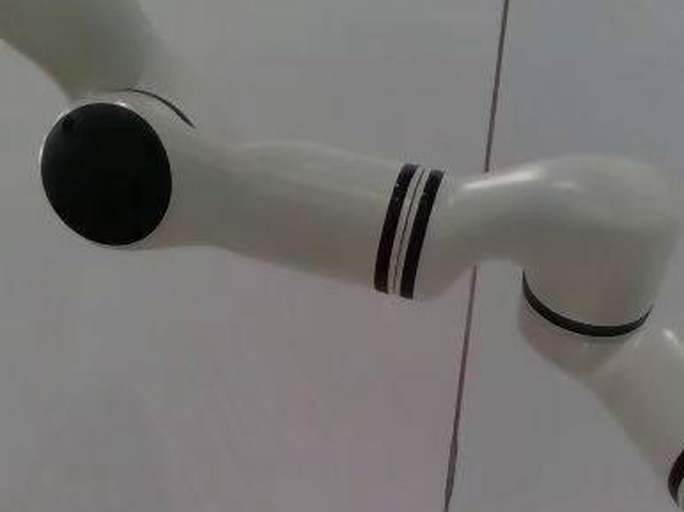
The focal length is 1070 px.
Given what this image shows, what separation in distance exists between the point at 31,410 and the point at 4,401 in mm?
21

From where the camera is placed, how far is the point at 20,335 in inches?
32.88

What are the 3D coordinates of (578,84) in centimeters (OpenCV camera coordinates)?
(18.9, -13.7, 86.5)

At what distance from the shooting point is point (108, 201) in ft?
1.455

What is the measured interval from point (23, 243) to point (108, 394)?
133 mm

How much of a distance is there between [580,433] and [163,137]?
513 millimetres

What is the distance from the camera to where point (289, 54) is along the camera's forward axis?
2.826 ft

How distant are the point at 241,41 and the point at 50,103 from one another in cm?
15.5

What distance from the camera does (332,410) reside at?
83.5 centimetres

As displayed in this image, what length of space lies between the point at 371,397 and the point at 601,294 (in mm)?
402

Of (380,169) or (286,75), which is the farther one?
(286,75)

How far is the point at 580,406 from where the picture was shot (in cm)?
84.1

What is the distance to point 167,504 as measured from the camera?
2.710 feet

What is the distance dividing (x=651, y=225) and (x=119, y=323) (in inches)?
19.83

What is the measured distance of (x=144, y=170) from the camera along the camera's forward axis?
440 mm

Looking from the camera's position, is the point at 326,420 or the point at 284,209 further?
the point at 326,420

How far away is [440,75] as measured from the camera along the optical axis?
0.863 metres

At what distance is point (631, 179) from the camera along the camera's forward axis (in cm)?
43.9

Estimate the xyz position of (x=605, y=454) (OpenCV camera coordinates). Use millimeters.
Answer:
(209, 157, 838)

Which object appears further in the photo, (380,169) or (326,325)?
(326,325)

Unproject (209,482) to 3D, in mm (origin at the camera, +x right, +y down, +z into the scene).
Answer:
(-103, 176, 828)
